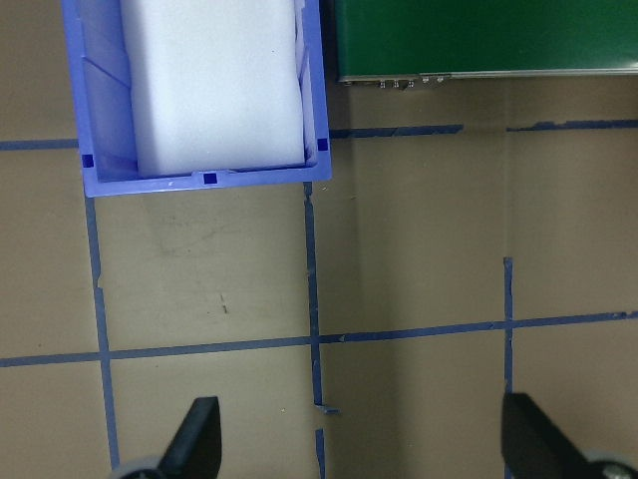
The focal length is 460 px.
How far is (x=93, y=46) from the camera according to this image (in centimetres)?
37.4

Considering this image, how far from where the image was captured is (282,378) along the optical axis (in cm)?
54.3

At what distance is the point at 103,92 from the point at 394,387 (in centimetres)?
44.0

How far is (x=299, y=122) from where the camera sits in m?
0.481

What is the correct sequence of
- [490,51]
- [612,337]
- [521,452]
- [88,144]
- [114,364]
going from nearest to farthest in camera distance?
[521,452] → [88,144] → [490,51] → [114,364] → [612,337]

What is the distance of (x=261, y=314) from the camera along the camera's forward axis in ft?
1.746

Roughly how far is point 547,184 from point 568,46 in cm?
15.3

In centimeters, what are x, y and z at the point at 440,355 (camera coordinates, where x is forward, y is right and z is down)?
(55.7, 14.2, 14.0)

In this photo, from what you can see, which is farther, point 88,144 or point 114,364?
point 114,364

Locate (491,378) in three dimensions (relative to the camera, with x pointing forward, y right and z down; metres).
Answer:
(0.566, 0.207, 0.170)

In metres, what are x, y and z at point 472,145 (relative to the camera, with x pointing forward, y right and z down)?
(0.532, 0.172, -0.109)

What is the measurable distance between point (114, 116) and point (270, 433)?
0.388 metres

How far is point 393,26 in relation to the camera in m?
0.443

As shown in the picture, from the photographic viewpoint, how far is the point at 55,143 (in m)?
0.492

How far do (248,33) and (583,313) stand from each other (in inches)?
19.95

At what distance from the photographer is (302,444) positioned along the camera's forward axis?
0.554m

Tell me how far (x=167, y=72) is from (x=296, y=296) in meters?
0.275

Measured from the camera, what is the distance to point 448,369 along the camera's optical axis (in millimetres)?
560

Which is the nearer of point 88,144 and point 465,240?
point 88,144

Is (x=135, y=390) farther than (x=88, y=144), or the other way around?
(x=135, y=390)

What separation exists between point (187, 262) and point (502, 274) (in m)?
0.369

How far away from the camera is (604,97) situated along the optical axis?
539mm

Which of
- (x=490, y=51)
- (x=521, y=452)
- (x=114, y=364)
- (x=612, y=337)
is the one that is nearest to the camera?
(x=521, y=452)
